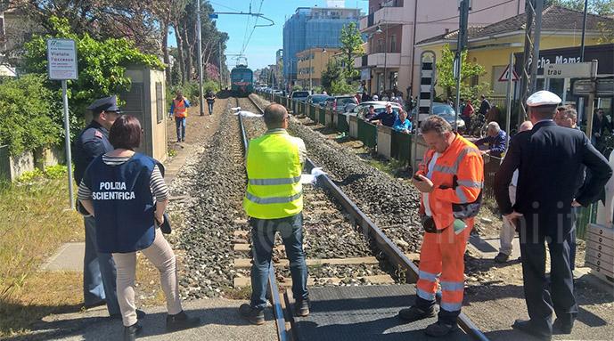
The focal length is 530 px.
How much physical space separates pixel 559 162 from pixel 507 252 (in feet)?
8.42

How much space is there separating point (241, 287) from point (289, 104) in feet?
132

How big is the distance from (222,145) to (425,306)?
15.2 metres

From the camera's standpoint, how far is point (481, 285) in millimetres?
5879

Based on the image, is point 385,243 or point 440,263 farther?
point 385,243

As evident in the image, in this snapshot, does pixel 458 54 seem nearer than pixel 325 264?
No

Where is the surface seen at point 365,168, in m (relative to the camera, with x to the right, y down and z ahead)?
(1.50, -0.05, 13.52)

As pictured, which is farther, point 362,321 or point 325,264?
point 325,264

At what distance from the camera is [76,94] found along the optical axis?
477 inches

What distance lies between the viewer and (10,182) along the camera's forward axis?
9.19 meters

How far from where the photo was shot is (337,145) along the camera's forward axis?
19594 millimetres

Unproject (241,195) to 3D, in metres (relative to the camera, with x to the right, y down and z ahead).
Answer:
(-1.31, 0.50, 10.67)

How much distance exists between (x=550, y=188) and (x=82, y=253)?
542 centimetres

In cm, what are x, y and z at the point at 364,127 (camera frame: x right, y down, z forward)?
(210, -155, 1911)

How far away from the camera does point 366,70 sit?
5816 centimetres

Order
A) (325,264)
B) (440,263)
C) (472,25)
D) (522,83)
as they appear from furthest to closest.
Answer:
(472,25) → (522,83) → (325,264) → (440,263)

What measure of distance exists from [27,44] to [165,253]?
33.2 feet

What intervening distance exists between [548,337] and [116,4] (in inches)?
718

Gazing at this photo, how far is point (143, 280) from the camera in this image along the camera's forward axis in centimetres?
582

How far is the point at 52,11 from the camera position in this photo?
1700 cm

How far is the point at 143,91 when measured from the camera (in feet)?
42.1

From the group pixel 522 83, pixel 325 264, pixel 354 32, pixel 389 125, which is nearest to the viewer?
pixel 325 264

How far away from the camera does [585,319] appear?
5.00 meters
